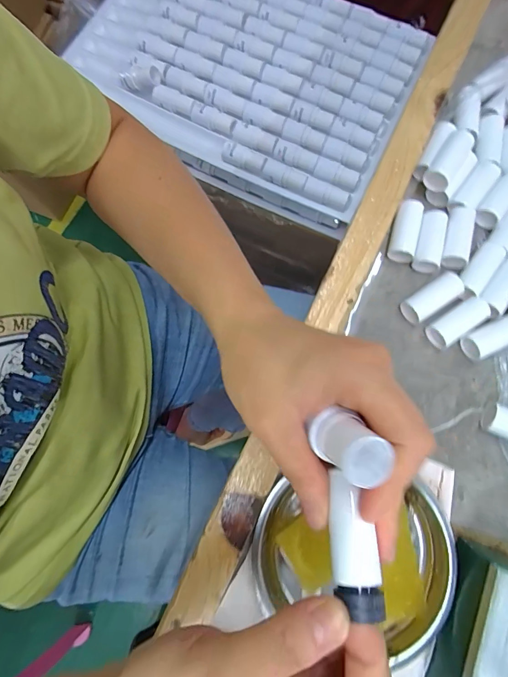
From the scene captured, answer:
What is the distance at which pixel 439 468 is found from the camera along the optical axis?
0.261m

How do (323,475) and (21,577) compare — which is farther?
(21,577)

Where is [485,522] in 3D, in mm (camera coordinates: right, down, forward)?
(168, 133, 253)

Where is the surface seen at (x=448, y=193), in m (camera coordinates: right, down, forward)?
(0.160, -0.120, 0.283)

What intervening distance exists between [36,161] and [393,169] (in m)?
0.260

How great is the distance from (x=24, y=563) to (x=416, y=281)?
1.330ft

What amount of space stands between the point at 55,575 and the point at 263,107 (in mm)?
559

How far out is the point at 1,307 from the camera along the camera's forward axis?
201 millimetres

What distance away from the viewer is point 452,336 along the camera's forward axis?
0.870ft

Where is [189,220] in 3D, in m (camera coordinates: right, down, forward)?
(-0.044, -0.082, 0.247)

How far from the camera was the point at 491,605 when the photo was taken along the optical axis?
203 mm

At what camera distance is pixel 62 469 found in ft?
0.946

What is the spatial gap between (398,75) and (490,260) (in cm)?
34.3

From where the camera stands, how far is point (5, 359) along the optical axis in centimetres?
20.9

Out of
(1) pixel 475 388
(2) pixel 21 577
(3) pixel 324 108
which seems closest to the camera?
(1) pixel 475 388

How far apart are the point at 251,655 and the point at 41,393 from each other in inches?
7.64

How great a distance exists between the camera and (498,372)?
0.273 meters

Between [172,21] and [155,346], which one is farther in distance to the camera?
[172,21]

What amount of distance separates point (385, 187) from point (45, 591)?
0.461 m

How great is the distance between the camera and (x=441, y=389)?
27.4cm

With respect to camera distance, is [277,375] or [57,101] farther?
[57,101]

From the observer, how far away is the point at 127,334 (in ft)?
1.161

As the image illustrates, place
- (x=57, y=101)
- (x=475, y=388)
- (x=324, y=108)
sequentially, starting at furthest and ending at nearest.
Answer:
(x=324, y=108), (x=475, y=388), (x=57, y=101)
